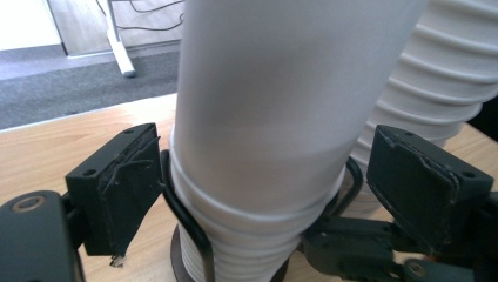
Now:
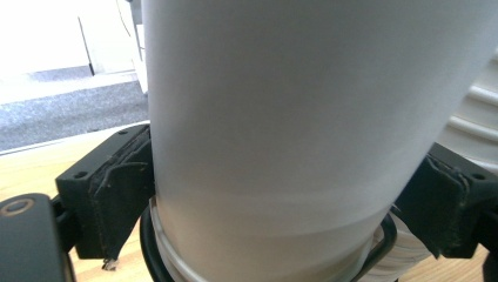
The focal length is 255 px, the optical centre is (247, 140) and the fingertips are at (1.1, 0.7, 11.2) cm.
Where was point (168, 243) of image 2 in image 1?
[189, 179]
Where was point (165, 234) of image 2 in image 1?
[185, 172]
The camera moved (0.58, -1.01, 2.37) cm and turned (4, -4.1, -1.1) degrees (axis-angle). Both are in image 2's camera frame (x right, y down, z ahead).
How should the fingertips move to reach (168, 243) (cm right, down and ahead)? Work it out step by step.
In image 1: (189, 179)
Lens distortion: small
With the camera's turn undone = (189, 179) rotated by (-4, 4.1, 1.1) degrees = (206, 196)
Shift in y = 196 - 243 = -47 px
Pixels from centre = 196 - 140 = 56 px
Depth = (focal length * move down - pixels from centre * move ahead) / shift = (255 * (-1.01) - 56 * 2.37) / (-47) = (-257.55 - 132.72) / (-47) = -390.27 / (-47) = 8.3 cm
Right of the camera = (x - centre x) * depth / focal length = (168 - 247) * 8.3 / 255 = -2.6 cm
Down from the camera = (y - centre y) * depth / focal length = (243 - 140) * 8.3 / 255 = 3.4 cm
Offset = (right, down, depth) - fingertips = (-2.6, 3.4, 8.3) - (1.1, 0.7, 11.2) = (-3.7, 2.7, -2.9) cm
Between the fingers? maybe
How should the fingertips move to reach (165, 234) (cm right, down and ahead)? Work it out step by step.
In image 1: (185, 172)
Lens distortion: small
With the camera's turn undone = (185, 172) rotated by (-4, 4.1, 1.1) degrees = (203, 189)
Shift in y = 189 - 234 = -45 px
Pixels from centre = 189 - 140 = 49 px
Depth = (focal length * move down - pixels from centre * move ahead) / shift = (255 * (-1.01) - 49 * 2.37) / (-45) = (-257.55 - 116.13) / (-45) = -373.68 / (-45) = 8.3 cm
Right of the camera = (x - centre x) * depth / focal length = (165 - 247) * 8.3 / 255 = -2.7 cm
Down from the camera = (y - centre y) * depth / focal length = (234 - 140) * 8.3 / 255 = 3.1 cm
Offset = (right, down, depth) - fingertips = (-2.7, 3.1, 8.3) - (1.1, 0.7, 11.2) = (-3.8, 2.4, -2.9) cm
Between the fingers? maybe
